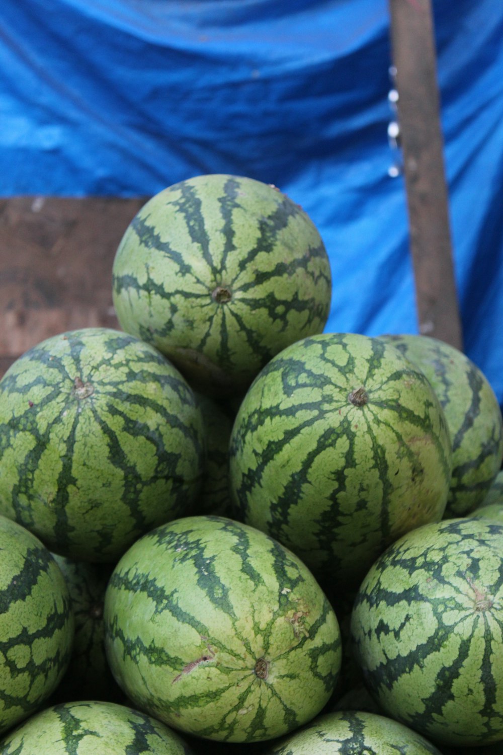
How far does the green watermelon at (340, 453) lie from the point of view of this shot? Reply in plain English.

The distance from the camera to the green watermelon at (340, 453) is 1024 mm.

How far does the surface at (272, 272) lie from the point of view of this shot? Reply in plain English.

The distance from the camera to the surface at (272, 272) is 1163 mm.

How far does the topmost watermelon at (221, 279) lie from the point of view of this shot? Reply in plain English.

The distance from the camera to the topmost watermelon at (221, 279) is 1146 mm.

